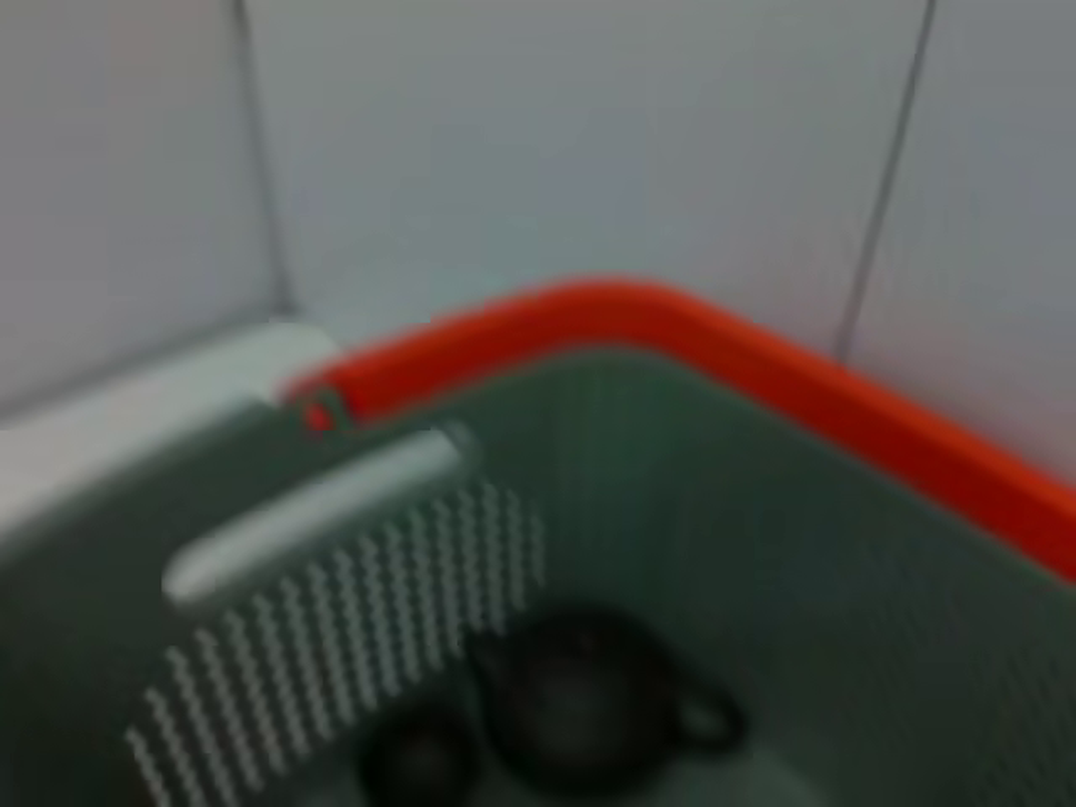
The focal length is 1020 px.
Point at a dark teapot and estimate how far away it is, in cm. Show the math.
Location: (589, 705)
Opposite edges: (490, 731), (684, 674)
Size in pixels = √((684 − 490)² + (731 − 674)²) = 202 px
Physical size ≈ 8.1 cm
Depth = focal length × physical size ÷ size in pixels = 1020 × 8.1 ÷ 202 = 40.9 cm
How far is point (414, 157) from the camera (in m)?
0.506
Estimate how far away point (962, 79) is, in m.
0.298
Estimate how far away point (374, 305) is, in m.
0.602
